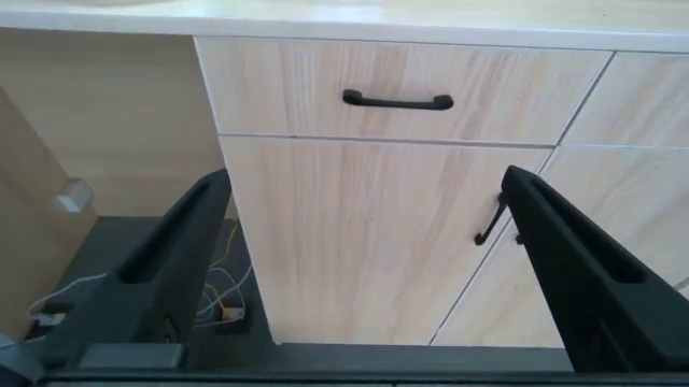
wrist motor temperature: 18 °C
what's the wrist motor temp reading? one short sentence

The wrist motor temperature reads 18 °C.

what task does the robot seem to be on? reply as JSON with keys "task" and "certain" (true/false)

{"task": "approaching a cabinet, possibly to open a drawer or door", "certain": false}

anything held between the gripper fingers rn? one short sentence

No, the fingers are apart with nothing held between them.

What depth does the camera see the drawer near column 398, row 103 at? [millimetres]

364

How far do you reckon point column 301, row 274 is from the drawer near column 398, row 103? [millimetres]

440

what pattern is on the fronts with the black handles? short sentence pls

They have a pale wood-grain pattern.

